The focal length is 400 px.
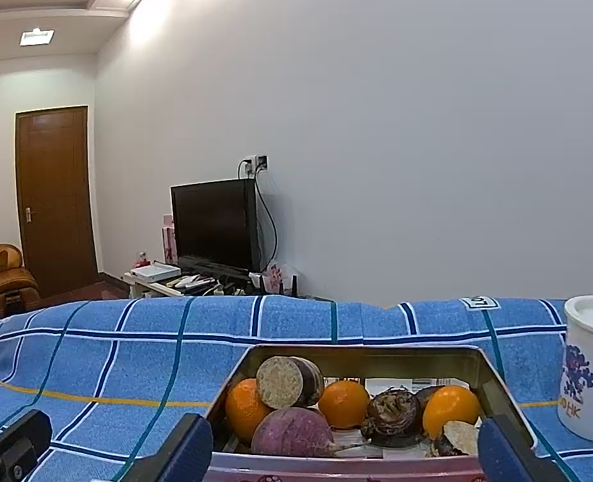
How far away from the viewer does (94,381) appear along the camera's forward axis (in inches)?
13.62

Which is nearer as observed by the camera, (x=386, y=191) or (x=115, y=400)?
(x=115, y=400)

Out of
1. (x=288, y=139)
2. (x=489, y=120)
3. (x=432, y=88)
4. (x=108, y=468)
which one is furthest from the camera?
(x=288, y=139)

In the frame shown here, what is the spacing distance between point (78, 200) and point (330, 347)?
4.528 meters

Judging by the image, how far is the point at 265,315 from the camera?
390 mm

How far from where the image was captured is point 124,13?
3.177 metres

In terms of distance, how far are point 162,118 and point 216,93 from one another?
72.7 centimetres

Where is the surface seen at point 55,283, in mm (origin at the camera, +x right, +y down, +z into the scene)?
(-2740, 346, 3848)

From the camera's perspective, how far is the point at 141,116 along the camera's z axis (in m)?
2.984

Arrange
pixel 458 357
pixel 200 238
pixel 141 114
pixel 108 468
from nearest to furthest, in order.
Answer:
1. pixel 108 468
2. pixel 458 357
3. pixel 200 238
4. pixel 141 114

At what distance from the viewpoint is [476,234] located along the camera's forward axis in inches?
48.09

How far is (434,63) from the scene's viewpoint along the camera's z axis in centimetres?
125.1

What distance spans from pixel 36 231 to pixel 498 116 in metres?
4.345

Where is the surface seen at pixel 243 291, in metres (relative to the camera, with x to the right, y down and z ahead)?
(-0.238, 0.222, 1.761)

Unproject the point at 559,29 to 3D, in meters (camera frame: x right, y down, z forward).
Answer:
(0.778, -0.725, 0.911)

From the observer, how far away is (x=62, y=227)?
390.5 centimetres

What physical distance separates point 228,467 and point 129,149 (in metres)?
3.498

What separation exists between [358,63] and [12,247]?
353.7 centimetres

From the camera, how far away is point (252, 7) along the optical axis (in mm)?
1908

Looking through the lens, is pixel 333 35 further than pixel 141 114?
No

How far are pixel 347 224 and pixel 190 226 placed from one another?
1032 mm

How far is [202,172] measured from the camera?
235.3cm
